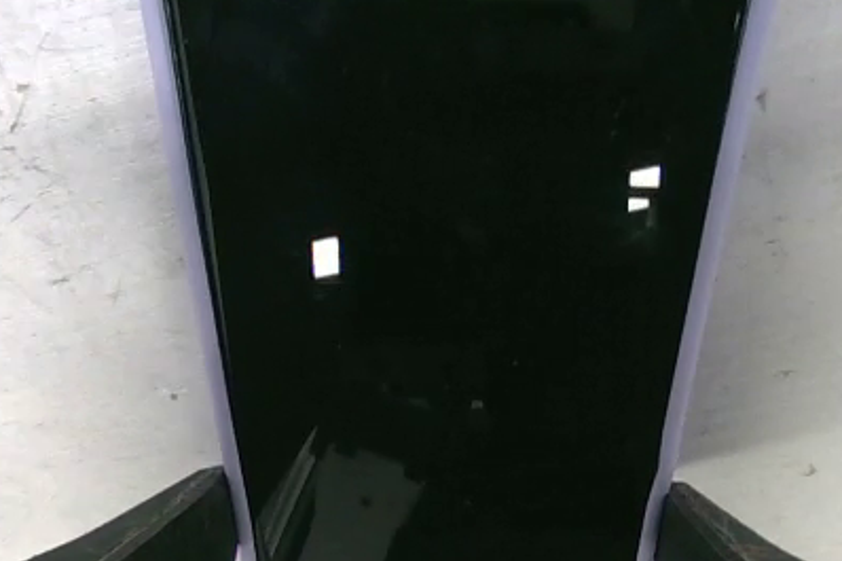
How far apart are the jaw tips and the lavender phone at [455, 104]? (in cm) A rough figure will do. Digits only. 7
